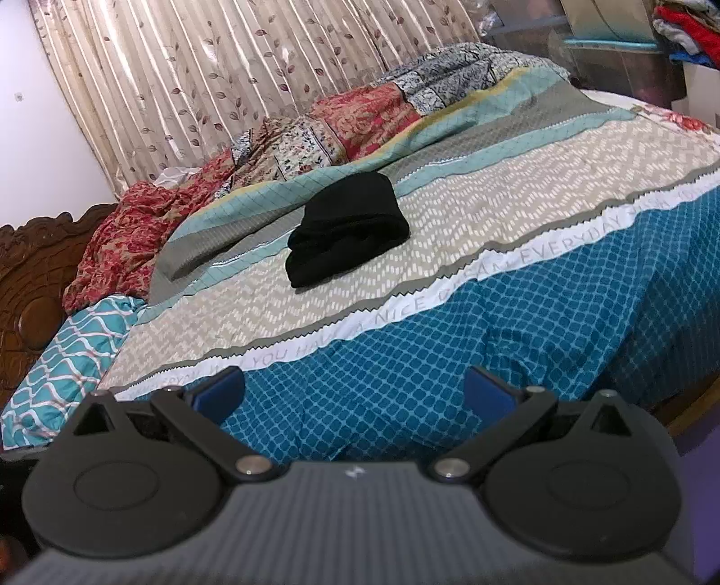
Could you figure out which of the spot at (326, 20) and the spot at (222, 142) is farther away? Answer in a sentence.
The spot at (222, 142) is further.
Report the point-to-point distance between the spot at (326, 20) and the spot at (434, 146). Give it in cm. Tell me briefly.
About 90.9 centimeters.
Compute the depth of the spot at (434, 146) in camera coordinates. Give it in cm. Tell me briefly.
About 72.6 centimeters.
How far away does the spot at (98, 321) sit from the point where this was shot? Give it in cm. Tell me briefly.
Somewhere near 75.8 centimeters.
Which of the spot at (354, 312) and the spot at (353, 84) is at the front, depth-wise? Answer in a sentence.
The spot at (354, 312) is in front.
In this picture, how far from the camera is the spot at (542, 226)? Give it in cm. Tell me briefly.
Roughly 33.3 centimeters from the viewpoint.
